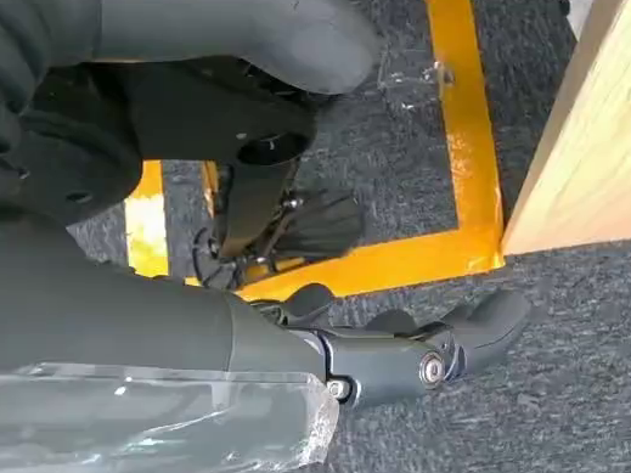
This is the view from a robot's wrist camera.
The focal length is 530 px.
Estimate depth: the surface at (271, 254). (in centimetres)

About 69.8 centimetres from the camera.

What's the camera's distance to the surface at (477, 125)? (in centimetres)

I'd estimate 69.0 centimetres.

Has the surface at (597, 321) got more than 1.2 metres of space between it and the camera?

Nope

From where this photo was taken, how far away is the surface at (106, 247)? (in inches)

About 32.2 inches.

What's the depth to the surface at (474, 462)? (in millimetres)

Somewhere near 633 millimetres.

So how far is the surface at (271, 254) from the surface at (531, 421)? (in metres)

roughly 0.387 metres

